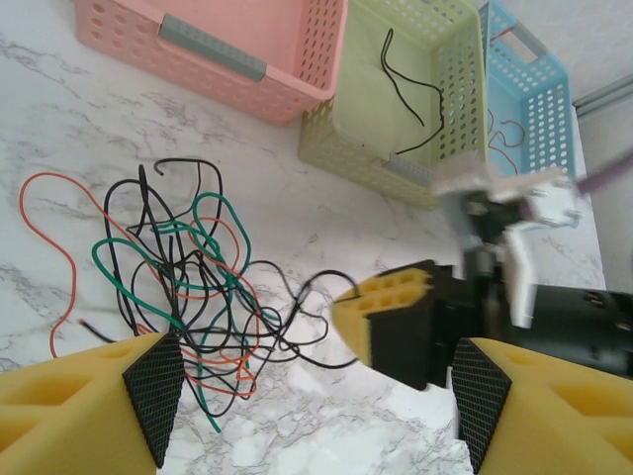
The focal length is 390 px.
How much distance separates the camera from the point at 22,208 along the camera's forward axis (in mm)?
269

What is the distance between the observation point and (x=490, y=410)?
7.7 centimetres

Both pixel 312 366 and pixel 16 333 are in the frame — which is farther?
pixel 312 366

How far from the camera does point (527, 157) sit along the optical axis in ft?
2.077

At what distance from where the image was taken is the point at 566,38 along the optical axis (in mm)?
698

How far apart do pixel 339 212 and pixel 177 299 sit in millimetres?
192

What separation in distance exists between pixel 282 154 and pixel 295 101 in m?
0.067

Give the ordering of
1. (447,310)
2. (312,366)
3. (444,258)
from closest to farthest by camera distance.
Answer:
(447,310)
(312,366)
(444,258)

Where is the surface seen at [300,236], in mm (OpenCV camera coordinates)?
(-15, -1, 385)

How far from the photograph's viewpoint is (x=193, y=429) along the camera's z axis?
0.965 ft

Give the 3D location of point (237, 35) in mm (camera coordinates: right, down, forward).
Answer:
(-79, -208, 395)

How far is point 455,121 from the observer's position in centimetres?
49.4

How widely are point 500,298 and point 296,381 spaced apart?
215mm

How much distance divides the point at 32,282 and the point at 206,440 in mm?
171

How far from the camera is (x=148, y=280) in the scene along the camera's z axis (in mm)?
302

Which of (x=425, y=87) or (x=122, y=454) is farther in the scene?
(x=425, y=87)

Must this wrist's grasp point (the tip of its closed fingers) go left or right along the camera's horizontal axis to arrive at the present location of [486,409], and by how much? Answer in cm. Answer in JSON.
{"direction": "right", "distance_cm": 3.4}

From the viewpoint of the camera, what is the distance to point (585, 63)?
757 mm

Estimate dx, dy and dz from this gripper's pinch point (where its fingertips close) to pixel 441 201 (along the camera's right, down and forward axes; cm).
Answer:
(5.8, -4.6, 8.4)

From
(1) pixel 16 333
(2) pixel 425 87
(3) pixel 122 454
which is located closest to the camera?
(3) pixel 122 454

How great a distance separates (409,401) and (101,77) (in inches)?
16.75

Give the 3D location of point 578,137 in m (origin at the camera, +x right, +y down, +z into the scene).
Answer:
(0.550, -0.208, 0.797)

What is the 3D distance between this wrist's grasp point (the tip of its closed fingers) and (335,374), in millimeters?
295

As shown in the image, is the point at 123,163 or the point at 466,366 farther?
the point at 123,163

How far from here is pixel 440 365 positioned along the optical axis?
8.28 inches

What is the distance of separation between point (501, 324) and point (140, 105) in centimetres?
32.0

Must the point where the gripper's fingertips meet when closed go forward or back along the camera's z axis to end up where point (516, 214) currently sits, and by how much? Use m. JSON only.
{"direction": "forward", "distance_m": 0.068}
